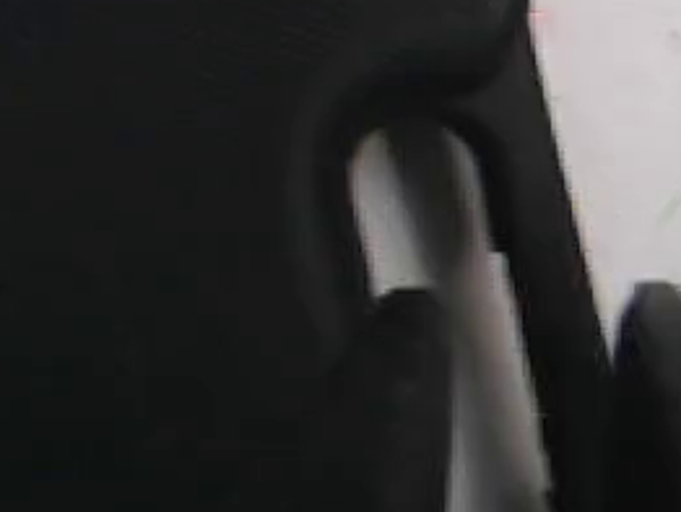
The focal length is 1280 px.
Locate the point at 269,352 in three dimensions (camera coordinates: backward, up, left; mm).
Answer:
(-203, -14, 11)

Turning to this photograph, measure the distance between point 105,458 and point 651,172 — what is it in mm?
119

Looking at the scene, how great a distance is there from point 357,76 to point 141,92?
0.106ft

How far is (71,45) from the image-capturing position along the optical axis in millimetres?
196

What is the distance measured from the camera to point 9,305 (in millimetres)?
200

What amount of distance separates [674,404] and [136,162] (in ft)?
0.402

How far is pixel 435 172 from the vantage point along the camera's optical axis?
0.252 metres

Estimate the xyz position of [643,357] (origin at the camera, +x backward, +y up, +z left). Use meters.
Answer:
(-0.100, -0.008, -0.024)

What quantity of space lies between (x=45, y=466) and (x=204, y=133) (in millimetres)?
53

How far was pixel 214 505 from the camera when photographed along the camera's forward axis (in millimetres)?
205

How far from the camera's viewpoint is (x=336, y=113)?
0.201m

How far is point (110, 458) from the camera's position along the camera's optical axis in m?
0.203

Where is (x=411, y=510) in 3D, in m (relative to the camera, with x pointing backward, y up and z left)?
(-0.083, -0.016, -0.005)

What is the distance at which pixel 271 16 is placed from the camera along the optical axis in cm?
19.7

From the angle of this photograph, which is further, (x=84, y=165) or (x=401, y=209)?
(x=401, y=209)

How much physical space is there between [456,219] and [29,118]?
0.291ft

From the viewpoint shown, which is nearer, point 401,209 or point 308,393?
point 308,393

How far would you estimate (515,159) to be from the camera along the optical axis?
8.65 inches

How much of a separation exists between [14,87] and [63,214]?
0.020m

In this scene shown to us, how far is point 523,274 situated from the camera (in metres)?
0.225
